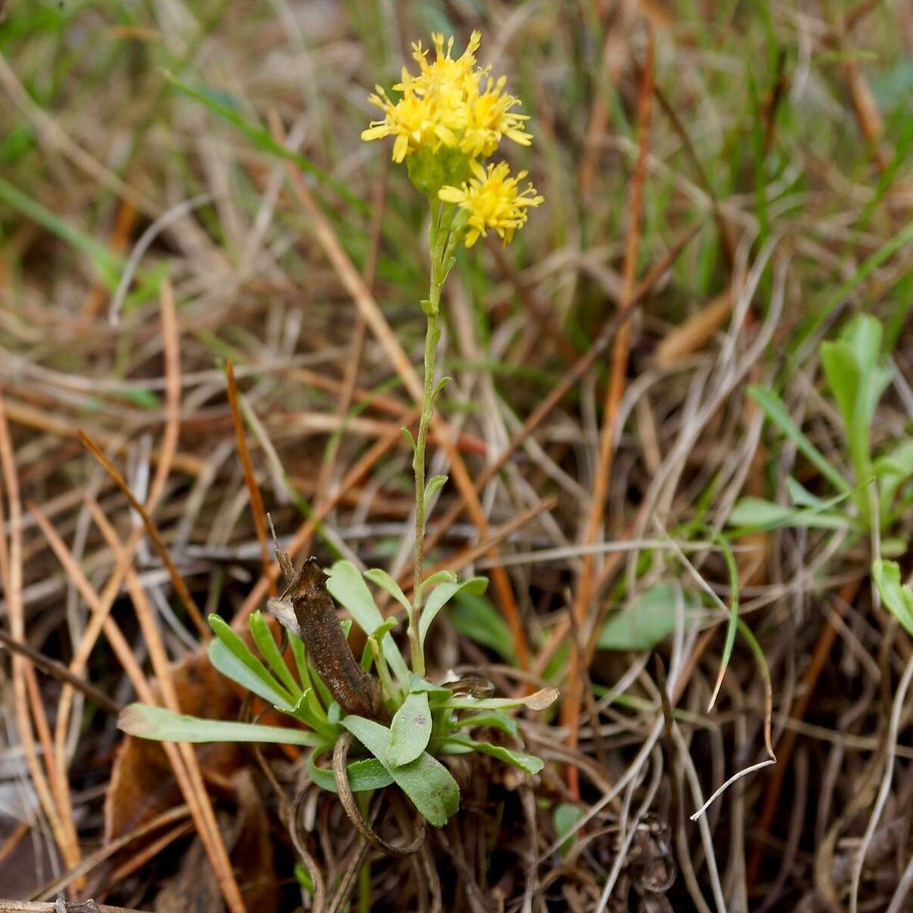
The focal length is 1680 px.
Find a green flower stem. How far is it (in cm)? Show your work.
Position in the image: (432, 338)
Opposite edges: (413, 669), (436, 198)
Apparent size = √((436 - 413)² + (669 - 198)²) = 472 px
Actual size ≈ 7.1 cm
Distance = focal length · actual size / apparent size = 1680 · 7.1 / 472 = 25.3 cm
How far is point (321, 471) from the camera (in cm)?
35.8
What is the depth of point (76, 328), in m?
0.394
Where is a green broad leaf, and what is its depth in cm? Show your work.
Position in the image: (205, 728)
Opposite edges: (118, 719), (318, 741)
Apparent size = √((318 - 118)² + (741 - 719)²) = 201 px
Actual size ≈ 3.3 cm
Distance = focal length · actual size / apparent size = 1680 · 3.3 / 201 = 27.6 cm
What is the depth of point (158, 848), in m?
0.298
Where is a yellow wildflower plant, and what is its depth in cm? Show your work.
Position in the image: (460, 203)
Opposite edges: (422, 674), (473, 30)
Apparent size = √((473 - 422)² + (674 - 30)²) = 646 px
Actual size ≈ 9.7 cm
Distance = focal length · actual size / apparent size = 1680 · 9.7 / 646 = 25.2 cm
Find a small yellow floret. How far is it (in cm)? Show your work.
Position in the image: (447, 105)
Opposite edges: (376, 105), (517, 105)
Apparent size = 517 - 376 = 141 px
Actual size ≈ 2.1 cm
Distance = focal length · actual size / apparent size = 1680 · 2.1 / 141 = 25.0 cm
